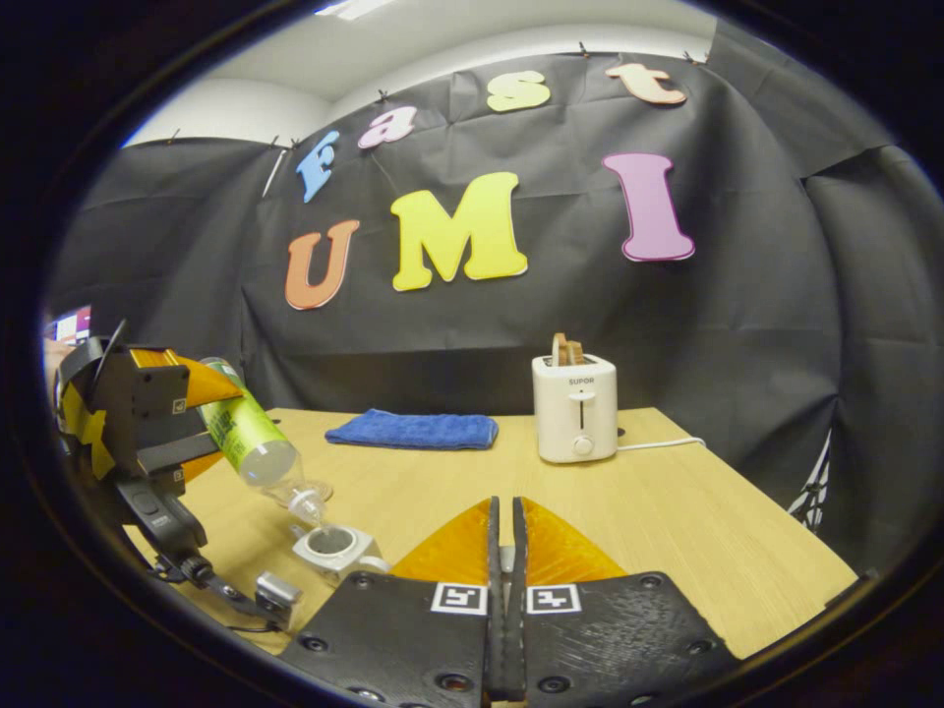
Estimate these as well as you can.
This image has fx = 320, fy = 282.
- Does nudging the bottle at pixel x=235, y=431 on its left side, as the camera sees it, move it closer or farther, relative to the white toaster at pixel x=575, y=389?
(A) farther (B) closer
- (B)
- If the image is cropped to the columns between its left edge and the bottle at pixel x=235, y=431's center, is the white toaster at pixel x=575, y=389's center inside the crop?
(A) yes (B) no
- (B)
